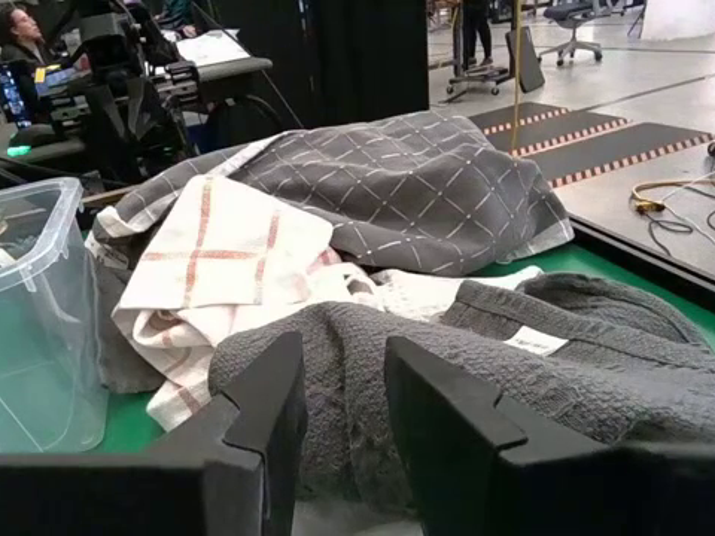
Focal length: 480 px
> Is the grey towel seen at (626,393) to your left, gripper-wise?
nope
> What's the forward offset of the grey towel seen at (626,393) from the fingertips along the tool axis?
17 mm
> Up or down, going by the wrist camera, to point the end effector at the grey towel seen at (626,393)?
down
